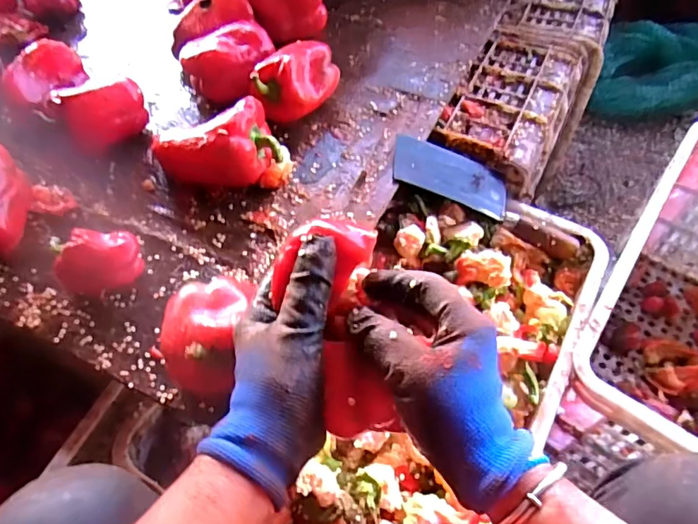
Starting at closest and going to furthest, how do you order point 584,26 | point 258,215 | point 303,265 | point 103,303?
1. point 303,265
2. point 103,303
3. point 258,215
4. point 584,26

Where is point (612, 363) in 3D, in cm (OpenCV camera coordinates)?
(42.1, 16.2, 82.8)

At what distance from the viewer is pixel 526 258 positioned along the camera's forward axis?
63.3 centimetres

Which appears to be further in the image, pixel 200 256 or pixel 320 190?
pixel 320 190

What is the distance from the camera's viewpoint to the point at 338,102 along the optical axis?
26.40 inches

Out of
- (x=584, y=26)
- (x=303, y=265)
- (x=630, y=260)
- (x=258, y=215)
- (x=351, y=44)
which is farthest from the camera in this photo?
(x=584, y=26)

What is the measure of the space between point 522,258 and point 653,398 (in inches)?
14.34

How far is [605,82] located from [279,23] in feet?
2.867

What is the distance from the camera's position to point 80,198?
1.853 feet

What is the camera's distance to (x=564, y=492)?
27.9 centimetres

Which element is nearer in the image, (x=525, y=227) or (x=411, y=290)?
(x=411, y=290)

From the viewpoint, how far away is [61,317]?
47.8 cm

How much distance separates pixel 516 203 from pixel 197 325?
1.489ft

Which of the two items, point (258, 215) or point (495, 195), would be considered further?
point (495, 195)

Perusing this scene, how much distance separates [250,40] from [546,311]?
488 mm

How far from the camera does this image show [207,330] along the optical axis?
38.9cm

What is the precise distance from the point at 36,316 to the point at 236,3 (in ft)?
1.589

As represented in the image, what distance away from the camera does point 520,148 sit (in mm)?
661

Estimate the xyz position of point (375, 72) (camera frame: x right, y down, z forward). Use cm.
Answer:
(3.6, -26.6, 71.4)

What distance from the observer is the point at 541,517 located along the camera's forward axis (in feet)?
0.895

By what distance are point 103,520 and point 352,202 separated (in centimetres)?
38.3

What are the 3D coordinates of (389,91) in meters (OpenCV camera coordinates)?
(0.054, -0.231, 0.690)

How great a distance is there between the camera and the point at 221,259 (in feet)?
1.700
